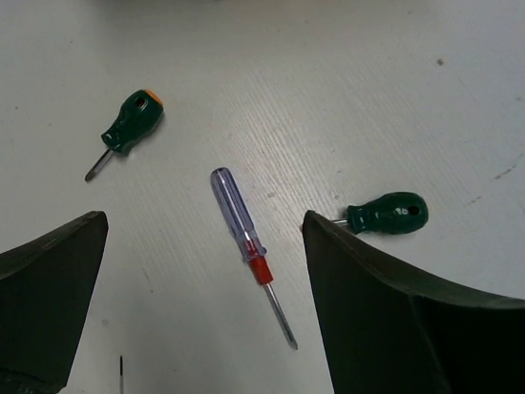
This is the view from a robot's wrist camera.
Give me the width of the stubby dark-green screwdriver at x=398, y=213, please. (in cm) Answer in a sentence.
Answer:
Width-wise, the stubby dark-green screwdriver at x=398, y=213 comes in at 2.7 cm.
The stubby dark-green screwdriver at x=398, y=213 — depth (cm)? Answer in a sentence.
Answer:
The stubby dark-green screwdriver at x=398, y=213 lies at roughly 29.0 cm from the camera.
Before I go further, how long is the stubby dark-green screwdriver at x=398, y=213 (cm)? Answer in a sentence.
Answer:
Taking its longest dimension, the stubby dark-green screwdriver at x=398, y=213 measures about 6.1 cm.
